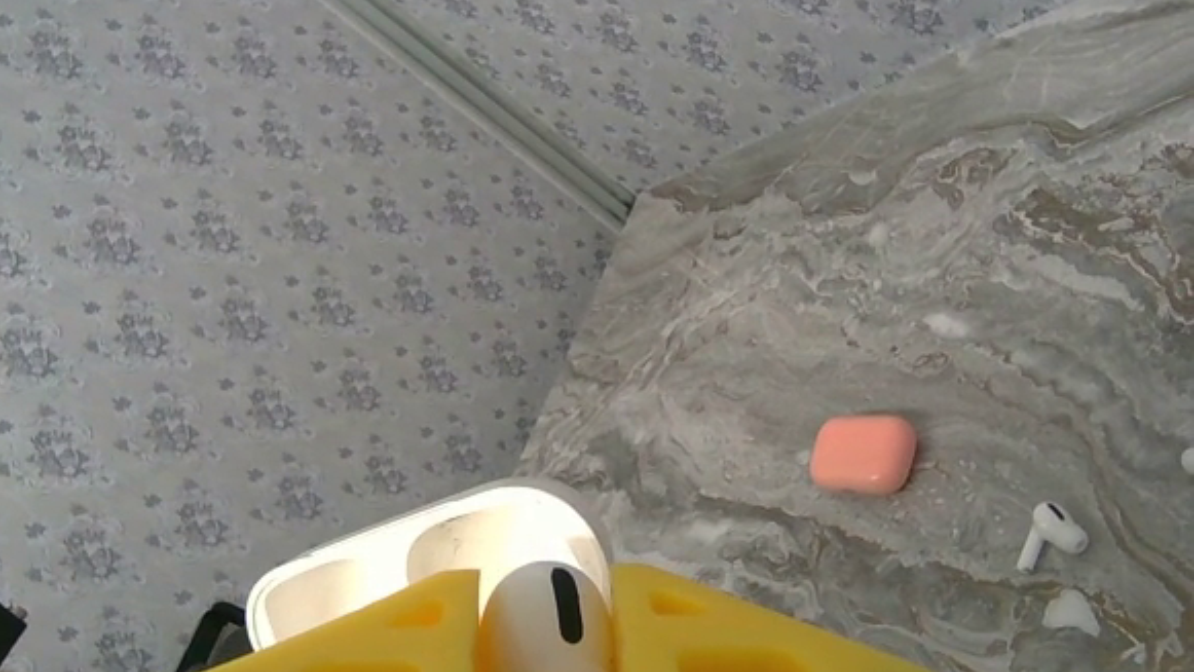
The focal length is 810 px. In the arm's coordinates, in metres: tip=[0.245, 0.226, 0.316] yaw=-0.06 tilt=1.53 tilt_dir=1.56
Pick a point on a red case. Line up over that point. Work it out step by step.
Red case: at (864, 455)
Where the gripper would land: (548, 608)
Error right in the image ≈ -0.046 m (measured parallel to the ground, though from here the point appears right of the landing spot)
Error up in the image ≈ 0.275 m
Image right, in the arm's axes = (cos(yaw), sin(yaw)) = (cos(-0.06), sin(-0.06)) = (0.998, -0.060)
Image up, in the arm's axes = (-sin(yaw), cos(yaw)) = (0.060, 0.998)
Move = error right × image right + error up × image up = -0.046 × (0.998, -0.060) + 0.275 × (0.060, 0.998) = (-0.029, 0.277) m
New position = tip + move = (0.245, 0.226) + (-0.029, 0.277) = (0.216, 0.503) m
Distance to move = √((-0.029)² + 0.277²) = 0.279 m
Lined up already (within 0.02 m)? 0.279 ≥ 0.02, so no
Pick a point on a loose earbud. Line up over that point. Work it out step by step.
Loose earbud: at (1051, 535)
Where the gripper would land: (548, 608)
Error right in the image ≈ 0.004 m
Error up in the image ≈ 0.186 m
Image right, in the arm's axes = (cos(yaw), sin(yaw)) = (cos(-0.06), sin(-0.06)) = (0.998, -0.060)
Image up, in the arm's axes = (-sin(yaw), cos(yaw)) = (0.060, 0.998)
Move = error right × image right + error up × image up = 0.004 × (0.998, -0.060) + 0.186 × (0.060, 0.998) = (0.015, 0.185) m
New position = tip + move = (0.245, 0.226) + (0.015, 0.185) = (0.260, 0.411) m
Distance to move = √(0.015² + 0.185²) = 0.186 m
Lined up already (within 0.02 m)? 0.186 ≥ 0.02, so no
